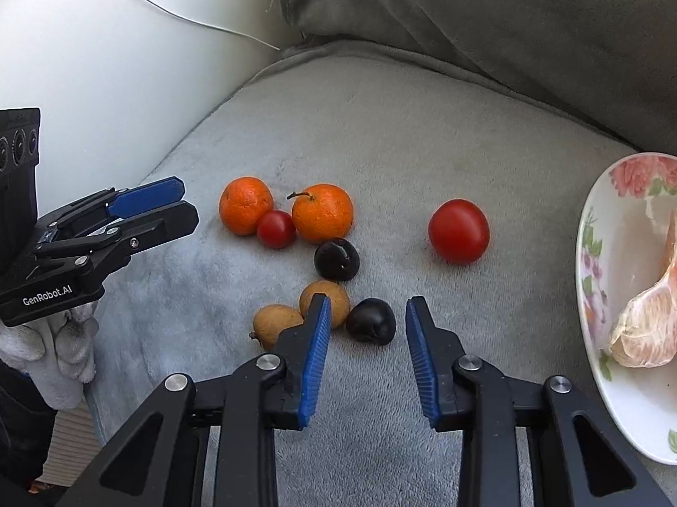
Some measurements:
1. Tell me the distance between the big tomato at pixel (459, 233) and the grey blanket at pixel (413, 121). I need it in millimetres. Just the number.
121
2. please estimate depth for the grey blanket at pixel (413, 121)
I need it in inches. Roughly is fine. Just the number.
9
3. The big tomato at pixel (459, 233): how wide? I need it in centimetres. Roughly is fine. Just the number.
3
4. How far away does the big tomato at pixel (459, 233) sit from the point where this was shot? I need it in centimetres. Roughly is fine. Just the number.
14
